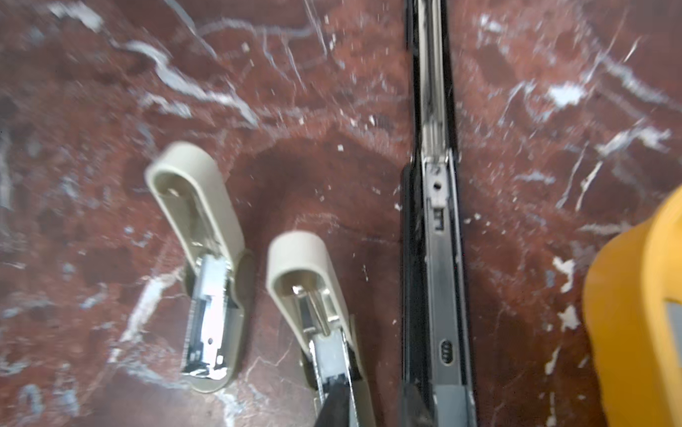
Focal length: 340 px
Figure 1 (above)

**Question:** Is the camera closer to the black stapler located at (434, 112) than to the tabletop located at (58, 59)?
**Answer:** Yep

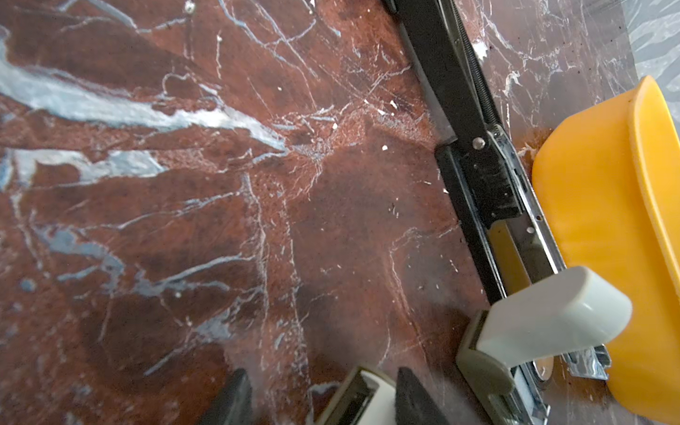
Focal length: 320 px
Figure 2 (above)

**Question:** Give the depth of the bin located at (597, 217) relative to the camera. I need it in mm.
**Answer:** The camera is 216 millimetres from the bin located at (597, 217).

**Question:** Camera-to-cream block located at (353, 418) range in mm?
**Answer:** Looks like 100 millimetres.

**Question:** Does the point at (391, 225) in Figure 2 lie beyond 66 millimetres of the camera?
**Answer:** Yep

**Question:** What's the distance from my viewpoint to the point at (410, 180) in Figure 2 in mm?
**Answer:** About 167 millimetres.

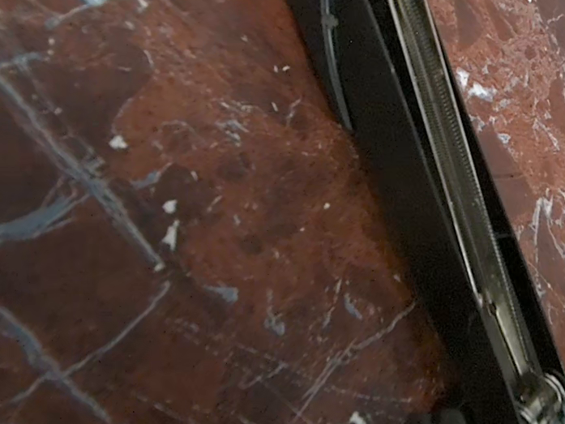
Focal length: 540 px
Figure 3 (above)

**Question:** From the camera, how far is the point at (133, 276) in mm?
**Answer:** It's roughly 121 millimetres from the lens.

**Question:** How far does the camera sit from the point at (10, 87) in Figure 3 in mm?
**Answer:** The point at (10, 87) in Figure 3 sits about 116 millimetres away.

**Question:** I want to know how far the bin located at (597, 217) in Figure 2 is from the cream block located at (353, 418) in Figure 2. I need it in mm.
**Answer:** 207 millimetres or so.

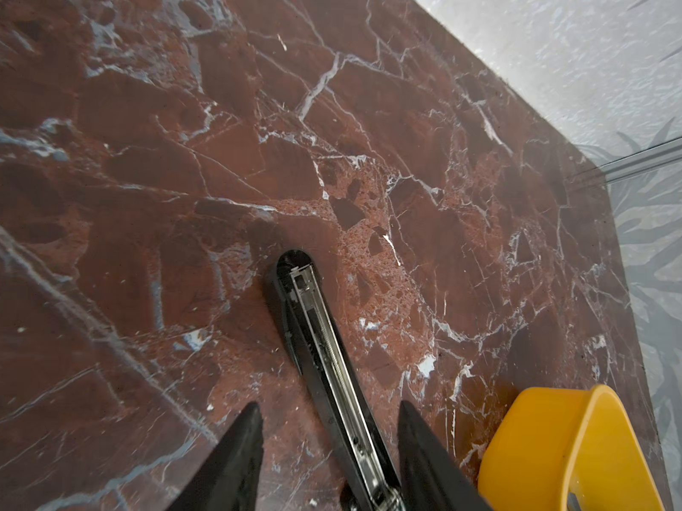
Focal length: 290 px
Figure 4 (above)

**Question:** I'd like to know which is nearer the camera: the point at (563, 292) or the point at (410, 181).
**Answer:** The point at (410, 181) is nearer the lens.

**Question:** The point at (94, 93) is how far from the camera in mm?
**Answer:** 139 millimetres.

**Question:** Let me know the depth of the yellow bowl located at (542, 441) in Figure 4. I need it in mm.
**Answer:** Estimated at 222 millimetres.

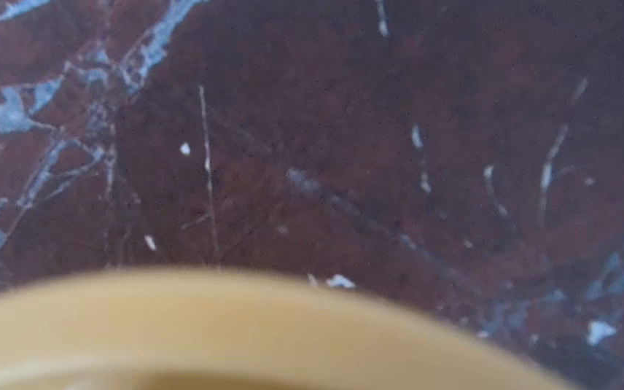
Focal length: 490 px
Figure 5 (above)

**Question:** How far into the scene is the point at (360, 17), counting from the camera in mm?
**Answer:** Approximately 100 millimetres.

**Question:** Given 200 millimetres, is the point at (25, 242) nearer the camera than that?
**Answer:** Yep

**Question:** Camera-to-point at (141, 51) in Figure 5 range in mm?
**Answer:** The depth is 93 millimetres.

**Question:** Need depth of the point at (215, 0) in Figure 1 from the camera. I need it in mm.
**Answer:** It's 248 millimetres away.

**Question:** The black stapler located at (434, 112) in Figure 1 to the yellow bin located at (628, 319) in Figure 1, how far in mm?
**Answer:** Estimated: 119 millimetres.

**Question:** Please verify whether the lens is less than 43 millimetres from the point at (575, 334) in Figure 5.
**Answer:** Nope

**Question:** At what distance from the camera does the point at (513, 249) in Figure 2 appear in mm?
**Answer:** Depth: 181 millimetres.

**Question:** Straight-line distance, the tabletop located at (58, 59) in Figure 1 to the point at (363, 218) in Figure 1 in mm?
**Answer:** It comes to 241 millimetres.

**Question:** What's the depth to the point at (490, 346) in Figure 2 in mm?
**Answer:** 144 millimetres or so.

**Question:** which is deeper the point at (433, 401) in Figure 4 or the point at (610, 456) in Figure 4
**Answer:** The point at (610, 456) in Figure 4 is deeper.

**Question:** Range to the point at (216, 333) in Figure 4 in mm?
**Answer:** The camera is 151 millimetres from the point at (216, 333) in Figure 4.

